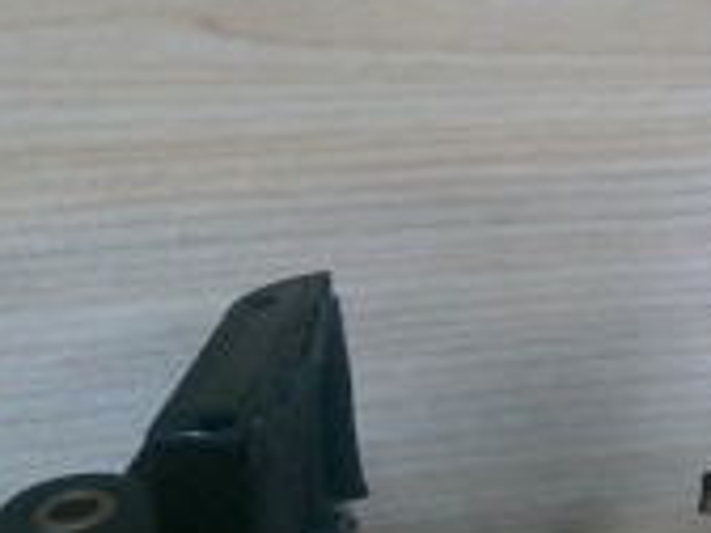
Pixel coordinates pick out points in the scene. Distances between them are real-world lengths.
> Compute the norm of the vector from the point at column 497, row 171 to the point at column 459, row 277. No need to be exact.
approx 0.02 m
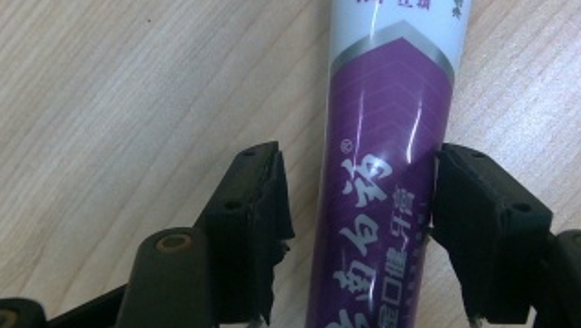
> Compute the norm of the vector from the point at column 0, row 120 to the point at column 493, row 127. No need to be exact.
approx 0.15 m
